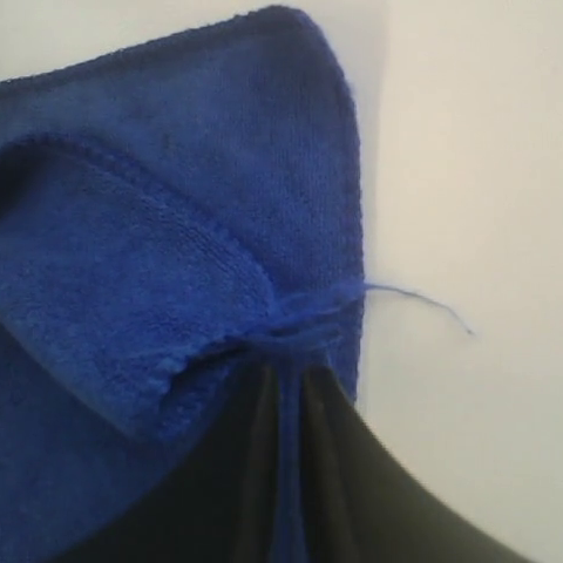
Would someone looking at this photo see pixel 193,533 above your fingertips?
No.
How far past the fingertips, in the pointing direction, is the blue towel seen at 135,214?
Ignoring sideways offset, the blue towel seen at 135,214 is ahead of the fingertips along the tool axis by 5.2 centimetres.
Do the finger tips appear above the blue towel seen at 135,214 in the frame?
No.
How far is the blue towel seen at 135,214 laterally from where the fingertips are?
To line the gripper up with the blue towel seen at 135,214, it needs to move 4.0 centimetres left.
